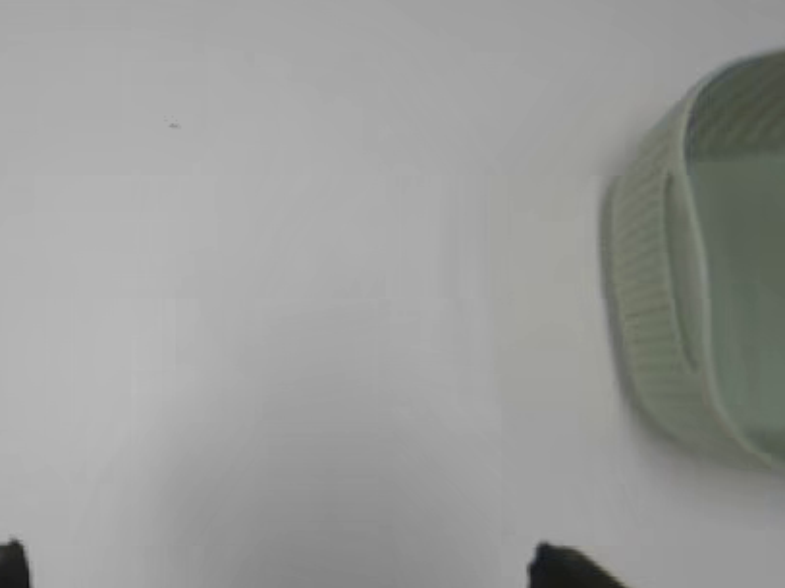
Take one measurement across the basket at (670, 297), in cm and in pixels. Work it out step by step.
Real size ~ 14.6 cm
Opposite edges: (734, 64), (734, 463)
Size in pixels = 463 - 64 = 399 px
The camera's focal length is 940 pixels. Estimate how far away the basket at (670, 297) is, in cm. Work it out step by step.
Depth = focal length * real size / size in pixels = 940 * 14.6 / 399 = 34.4 cm
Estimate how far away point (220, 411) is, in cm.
39.0
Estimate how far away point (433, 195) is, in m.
0.399
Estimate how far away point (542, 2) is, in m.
0.406
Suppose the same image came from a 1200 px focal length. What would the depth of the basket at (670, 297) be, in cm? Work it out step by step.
Depth = focal length * real size / size in pixels = 1200 * 14.6 / 399 = 43.9 cm
